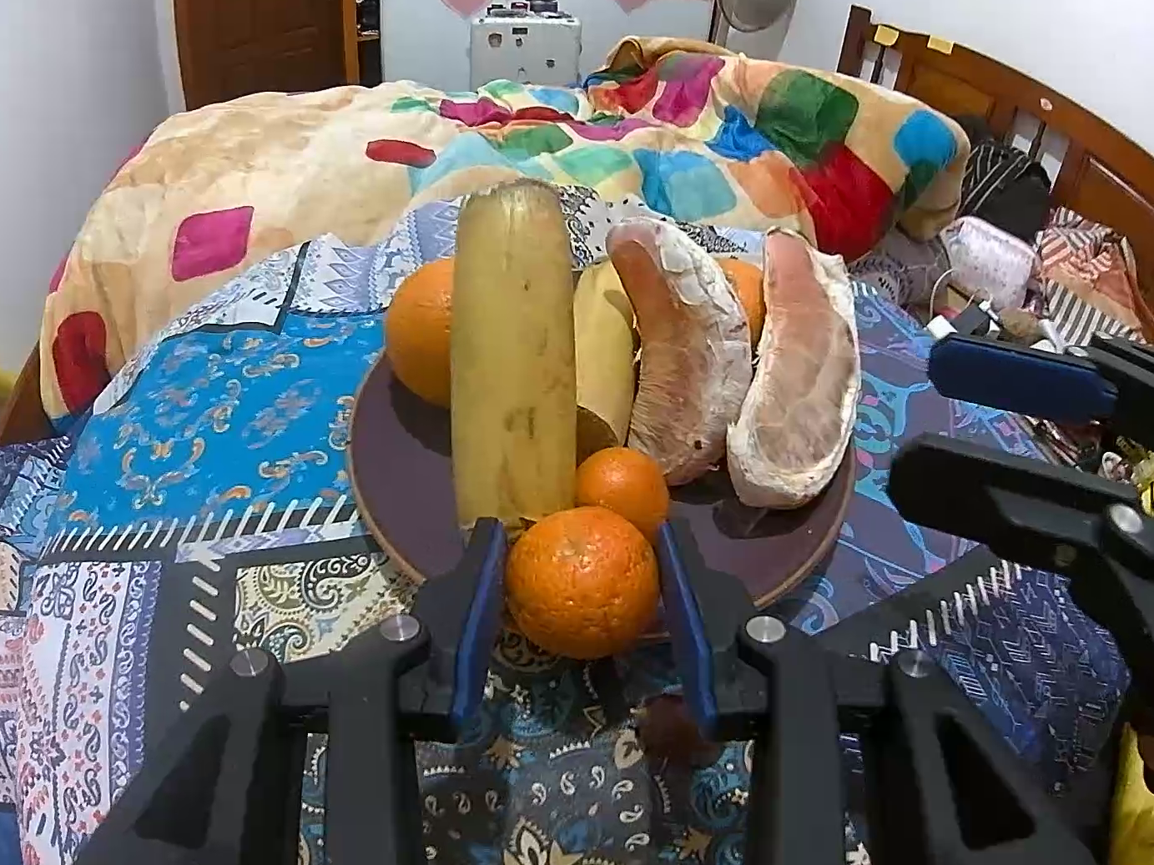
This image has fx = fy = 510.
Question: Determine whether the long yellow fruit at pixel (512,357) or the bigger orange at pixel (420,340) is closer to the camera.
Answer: the long yellow fruit

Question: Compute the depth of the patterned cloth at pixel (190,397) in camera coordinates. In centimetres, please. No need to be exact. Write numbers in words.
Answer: twenty centimetres

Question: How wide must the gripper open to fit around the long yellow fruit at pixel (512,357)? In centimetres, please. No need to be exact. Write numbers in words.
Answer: three centimetres

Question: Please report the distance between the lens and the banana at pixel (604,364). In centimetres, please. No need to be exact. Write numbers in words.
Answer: eighteen centimetres

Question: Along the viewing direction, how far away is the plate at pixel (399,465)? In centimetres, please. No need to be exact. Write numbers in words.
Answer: seventeen centimetres

